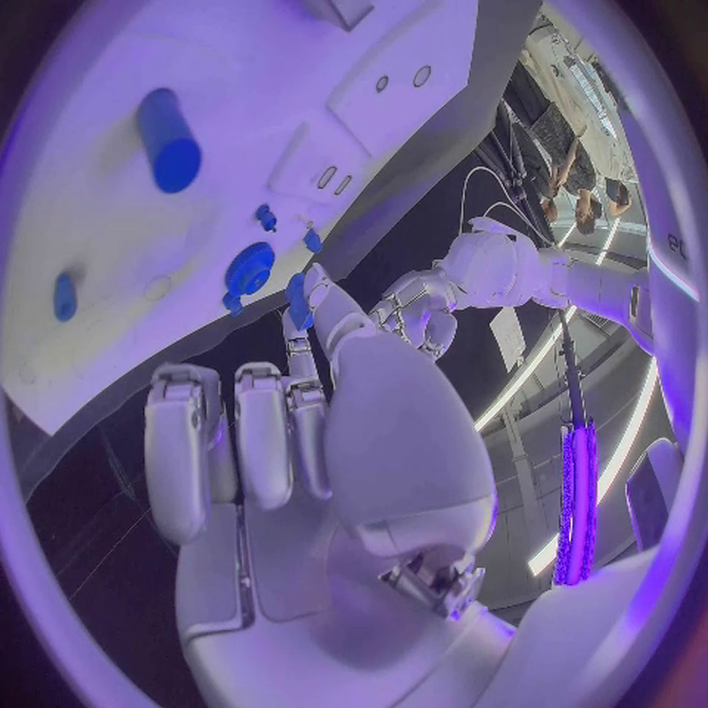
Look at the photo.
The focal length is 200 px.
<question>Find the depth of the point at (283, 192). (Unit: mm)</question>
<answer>The camera is 144 mm from the point at (283, 192).</answer>
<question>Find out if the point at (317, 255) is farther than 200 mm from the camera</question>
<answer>yes</answer>
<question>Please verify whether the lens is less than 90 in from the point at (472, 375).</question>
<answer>yes</answer>
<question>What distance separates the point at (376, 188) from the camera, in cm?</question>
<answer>The point at (376, 188) sits about 28.2 cm away.</answer>
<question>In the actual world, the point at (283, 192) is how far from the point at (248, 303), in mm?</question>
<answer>174 mm</answer>
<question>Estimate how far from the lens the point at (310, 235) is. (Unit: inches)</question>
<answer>9.8 in or so.</answer>
